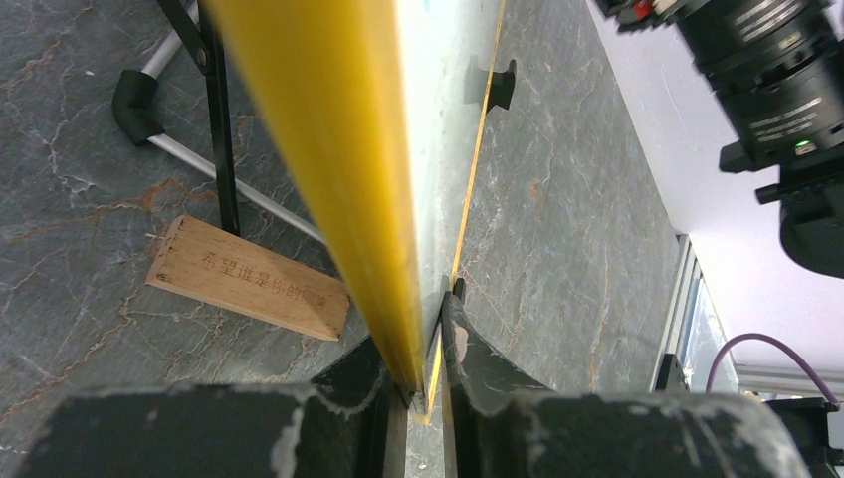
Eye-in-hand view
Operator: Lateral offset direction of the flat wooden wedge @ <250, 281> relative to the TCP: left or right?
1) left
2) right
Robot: 1
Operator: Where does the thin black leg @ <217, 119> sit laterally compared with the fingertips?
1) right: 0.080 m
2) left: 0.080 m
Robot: 2
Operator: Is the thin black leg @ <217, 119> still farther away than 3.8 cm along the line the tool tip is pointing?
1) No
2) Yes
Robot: 2
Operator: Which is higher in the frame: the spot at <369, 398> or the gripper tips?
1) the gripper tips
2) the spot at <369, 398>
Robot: 1
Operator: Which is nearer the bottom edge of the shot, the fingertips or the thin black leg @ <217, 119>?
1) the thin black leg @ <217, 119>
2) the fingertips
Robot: 2
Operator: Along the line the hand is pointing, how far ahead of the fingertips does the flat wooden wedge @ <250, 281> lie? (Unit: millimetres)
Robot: 10 mm.
